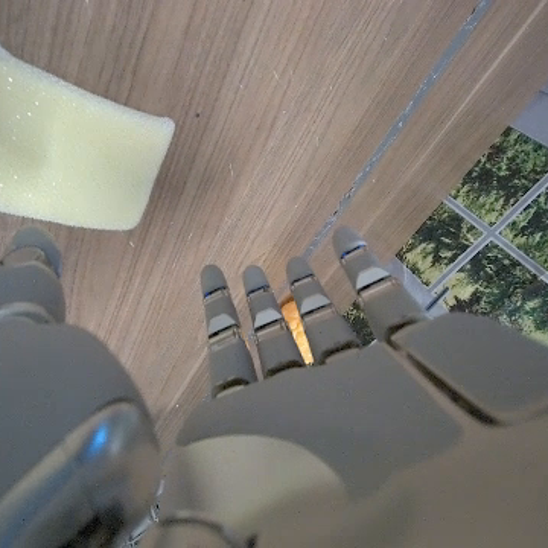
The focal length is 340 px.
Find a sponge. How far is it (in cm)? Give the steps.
Location: (58, 157)
Edges: (23, 216), (73, 86)
Span in the image = sqrt((73 - 23)^2 + (216 - 86)^2) = 139 px
Actual span ≈ 7.7 cm
Distance from the camera = focal length * actual span / span in the image = 340 * 7.7 / 139 = 18.8 cm
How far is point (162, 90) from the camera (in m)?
0.20
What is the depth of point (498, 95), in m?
0.41
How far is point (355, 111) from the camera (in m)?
0.30
